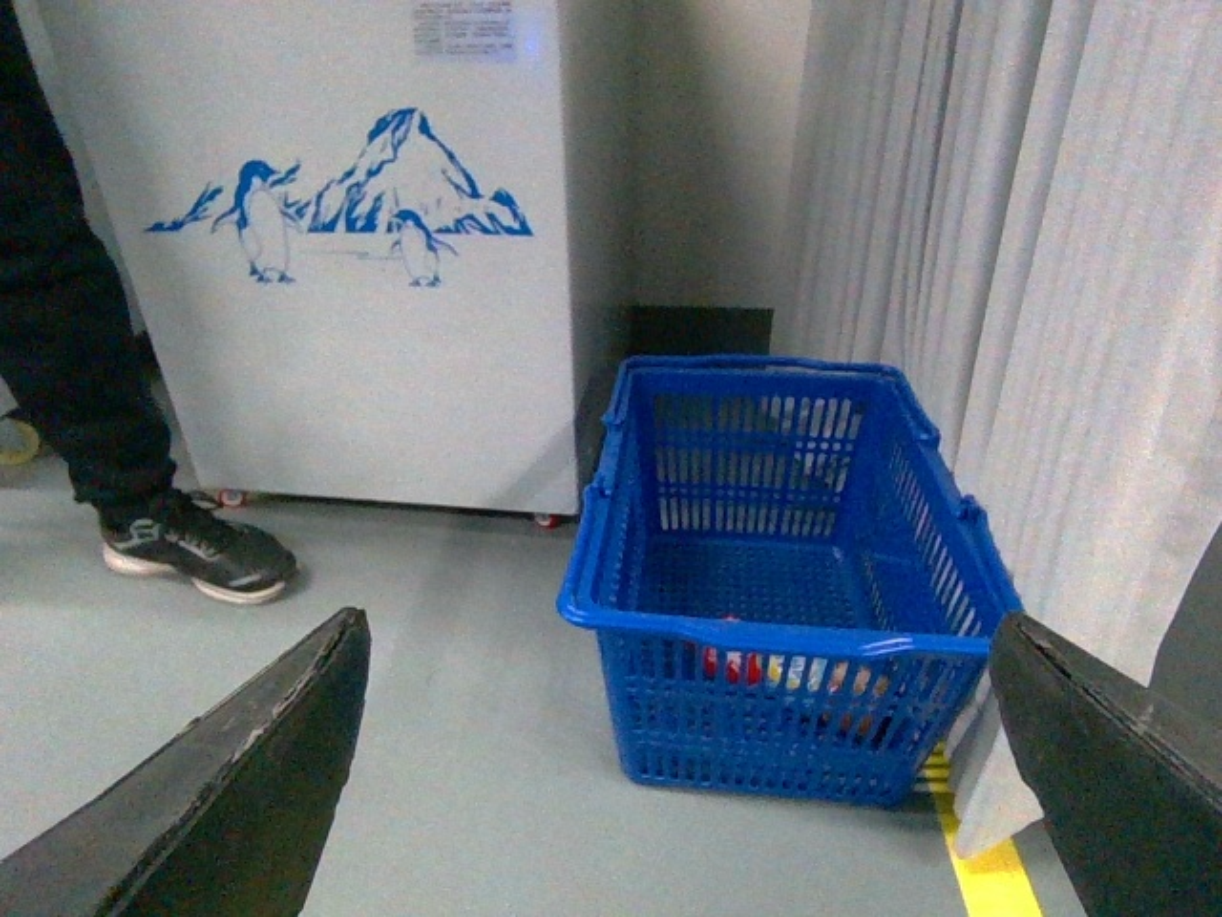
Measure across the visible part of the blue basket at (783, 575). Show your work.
Real size ≈ 31.0 cm
Opposite edges: (571, 557), (1018, 599)
Size in the image = √((1018 - 571)² + (599 - 557)²) = 449 px
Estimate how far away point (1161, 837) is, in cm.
7.3
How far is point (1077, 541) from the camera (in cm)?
49.2
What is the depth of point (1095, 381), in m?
0.456
